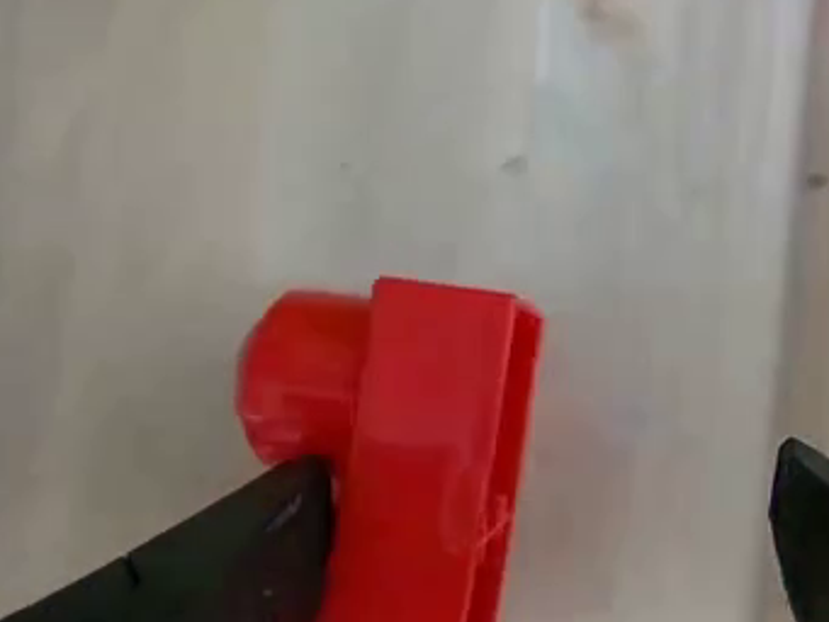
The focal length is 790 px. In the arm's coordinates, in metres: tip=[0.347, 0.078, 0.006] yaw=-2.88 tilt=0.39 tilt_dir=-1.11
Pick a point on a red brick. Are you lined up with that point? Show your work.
Red brick: pixel (399, 564)
Spot straight below the gripper: (566, 470)
Offset right in the image ~ -0.021 m
Offset up in the image ~ -0.007 m
Image right, in the arm's axes = (cos(yaw), sin(yaw)) = (cos(-2.88), sin(-2.88)) = (-0.966, -0.259)
Image up, in the arm's axes = (-sin(yaw), cos(yaw)) = (0.259, -0.966)
Move = offset right * image right + offset up * image up = -0.021 * (-0.966, -0.259) + (-0.007) * (0.259, -0.966) = (0.018, 0.012) m
Target = tip + move = (0.347, 0.078) + (0.018, 0.012) = (0.365, 0.090) m
Distance to move = sqrt(0.018**2 + 0.012**2) = 0.022 m
Lined up (within 0.02 m)? 0.022 >= 0.02, so no
